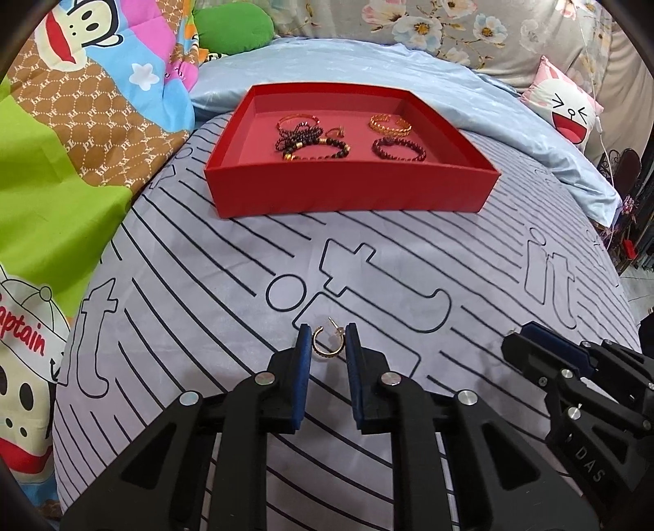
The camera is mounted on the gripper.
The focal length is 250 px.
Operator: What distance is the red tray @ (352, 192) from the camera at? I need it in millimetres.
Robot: 182 millimetres
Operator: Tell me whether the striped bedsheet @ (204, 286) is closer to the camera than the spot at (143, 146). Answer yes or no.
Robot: yes
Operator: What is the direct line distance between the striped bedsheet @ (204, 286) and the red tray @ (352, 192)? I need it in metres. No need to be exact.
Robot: 0.12 metres
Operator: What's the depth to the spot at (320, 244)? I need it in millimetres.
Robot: 178 millimetres
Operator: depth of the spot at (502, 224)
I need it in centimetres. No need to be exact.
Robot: 21 centimetres
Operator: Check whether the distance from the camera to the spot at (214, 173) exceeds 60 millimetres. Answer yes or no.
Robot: yes
